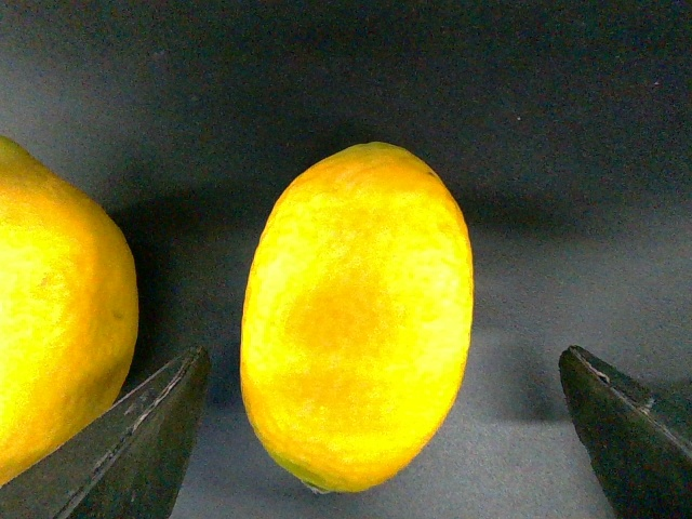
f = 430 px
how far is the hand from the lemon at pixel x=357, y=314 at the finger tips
1.0 inches
